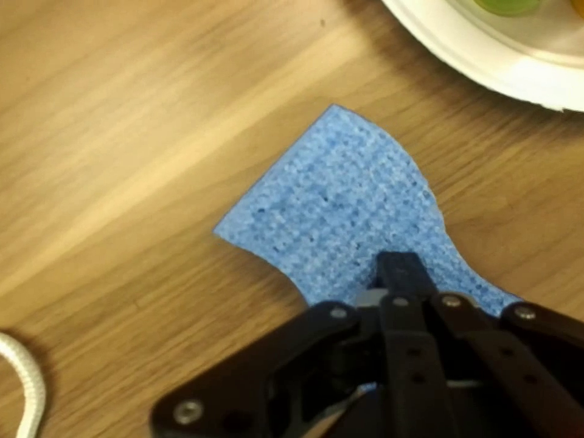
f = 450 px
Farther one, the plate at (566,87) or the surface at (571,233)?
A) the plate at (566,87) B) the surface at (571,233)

B

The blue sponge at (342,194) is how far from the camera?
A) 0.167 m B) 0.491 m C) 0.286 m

A

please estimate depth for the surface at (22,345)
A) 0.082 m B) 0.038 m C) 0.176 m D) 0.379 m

C

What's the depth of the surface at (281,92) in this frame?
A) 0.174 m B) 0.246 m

A

